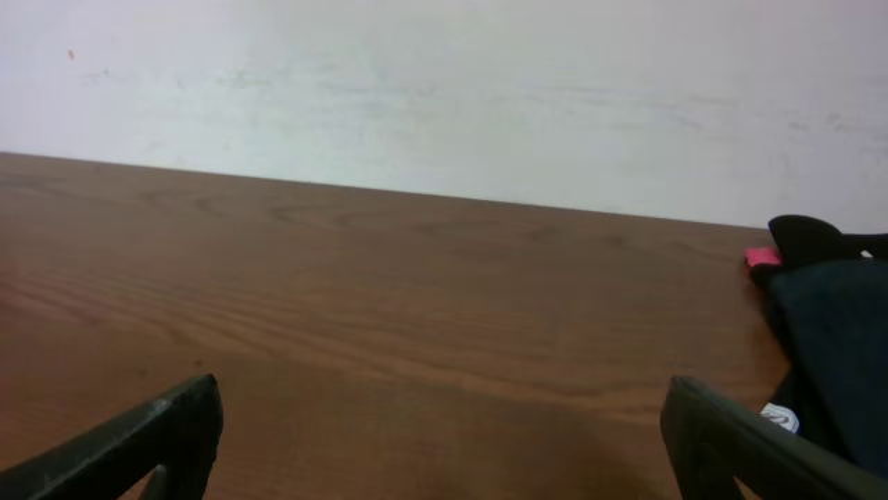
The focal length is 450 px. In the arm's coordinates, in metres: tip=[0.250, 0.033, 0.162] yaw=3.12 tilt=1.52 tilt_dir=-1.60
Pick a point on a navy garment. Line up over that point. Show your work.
Navy garment: at (827, 318)
Where the gripper would land: below the image
Error right in the image ≈ 0.317 m
Error up in the image ≈ 0.232 m
Image right, in the arm's axes = (cos(yaw), sin(yaw)) = (cos(3.12), sin(3.12)) = (-1.000, 0.022)
Image up, in the arm's axes = (-sin(yaw), cos(yaw)) = (-0.022, -1.000)
Move = error right × image right + error up × image up = 0.317 × (-1.000, 0.022) + 0.232 × (-0.022, -1.000) = (-0.322, -0.225) m
New position = tip + move = (0.250, 0.033) + (-0.322, -0.225) = (-0.072, -0.192) m
Length of the move = √((-0.322)² + (-0.225)²) = 0.393 m
Lined up before the move (within 0.02 m)? 0.393 ≥ 0.02, so no
